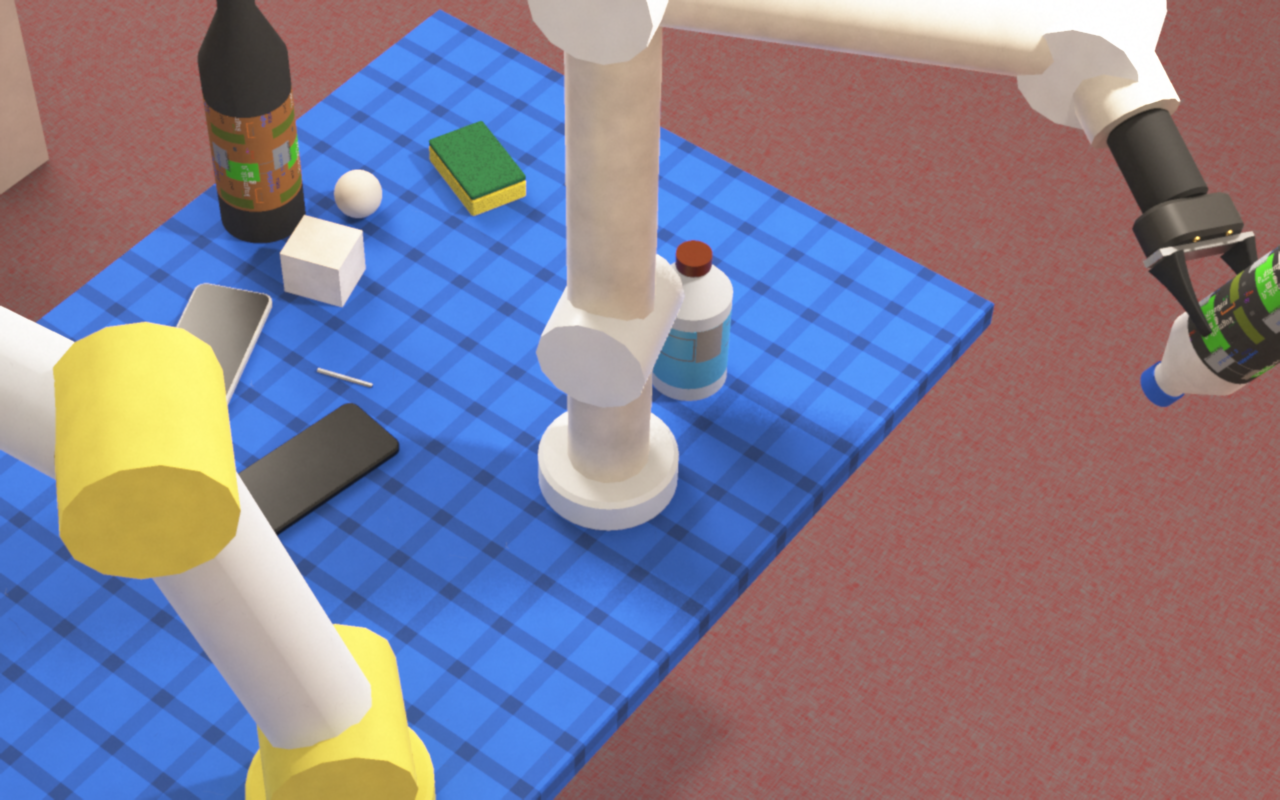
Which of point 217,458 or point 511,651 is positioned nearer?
point 217,458

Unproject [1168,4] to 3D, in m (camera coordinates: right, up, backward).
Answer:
(0.786, 0.588, -3.594)

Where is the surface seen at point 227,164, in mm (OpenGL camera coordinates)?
(-356, 203, -2087)

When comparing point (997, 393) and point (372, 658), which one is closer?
point (372, 658)

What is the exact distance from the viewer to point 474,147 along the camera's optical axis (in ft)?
7.23

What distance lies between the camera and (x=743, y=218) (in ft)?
7.18

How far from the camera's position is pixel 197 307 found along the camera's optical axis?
6.854 ft

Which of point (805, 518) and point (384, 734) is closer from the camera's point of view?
point (384, 734)

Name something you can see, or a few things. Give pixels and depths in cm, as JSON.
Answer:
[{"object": "block", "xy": [323, 261], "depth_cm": 207.5}, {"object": "bottle", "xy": [1229, 342], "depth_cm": 160.2}]

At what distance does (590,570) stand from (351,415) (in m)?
0.25

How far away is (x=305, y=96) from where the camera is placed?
3416mm

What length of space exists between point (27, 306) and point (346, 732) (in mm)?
1647

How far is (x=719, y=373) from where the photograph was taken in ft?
6.67

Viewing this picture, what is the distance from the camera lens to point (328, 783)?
64.77 inches

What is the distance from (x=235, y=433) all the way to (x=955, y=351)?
62.2cm

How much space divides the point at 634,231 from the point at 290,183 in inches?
19.64

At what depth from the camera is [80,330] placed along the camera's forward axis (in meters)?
2.08

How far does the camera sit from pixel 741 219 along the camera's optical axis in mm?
2188
